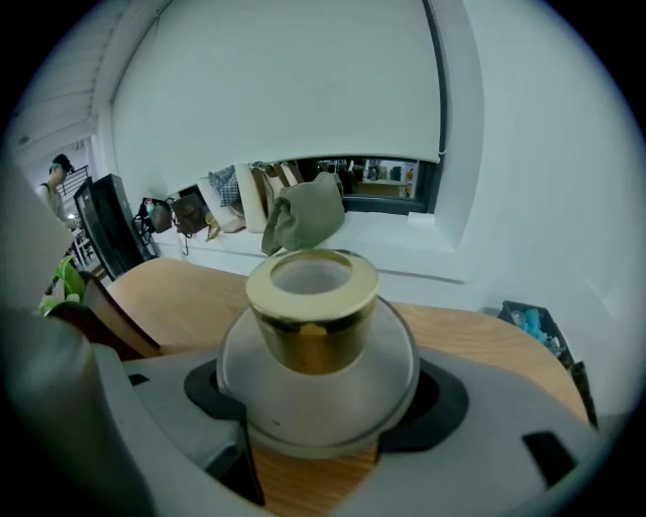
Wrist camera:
The camera's distance to the point at (458, 282) comes out to 39.5 cm.
As far as I can tell, the point at (419, 247) is 39.0 cm from the camera.
From the viewpoint of this photo, the point at (285, 119) is 44.5 cm away.
The range from the camera to the point at (358, 148) is 45.4 cm.
Between the point at (196, 276) and the point at (209, 188), the object deeper in the scene is the point at (209, 188).
As far as I can tell, the point at (385, 234) is 46.9 cm from the camera.
